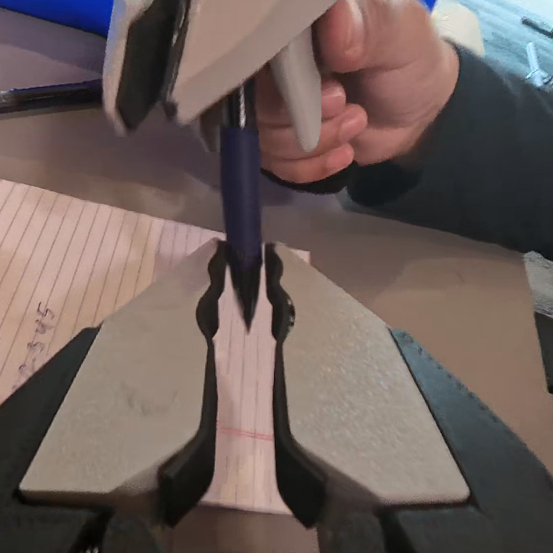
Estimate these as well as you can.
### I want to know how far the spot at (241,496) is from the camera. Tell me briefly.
The camera is separated from the spot at (241,496) by 160mm.

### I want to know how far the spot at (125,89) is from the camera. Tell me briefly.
The camera is separated from the spot at (125,89) by 88mm.

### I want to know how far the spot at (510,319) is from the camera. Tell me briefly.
The camera is separated from the spot at (510,319) by 271mm.

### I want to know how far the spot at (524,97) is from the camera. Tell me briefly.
The camera is separated from the spot at (524,97) by 261mm.

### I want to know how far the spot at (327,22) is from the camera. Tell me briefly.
The camera is separated from the spot at (327,22) by 133mm.

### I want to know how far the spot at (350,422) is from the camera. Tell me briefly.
The camera is separated from the spot at (350,422) by 75mm.

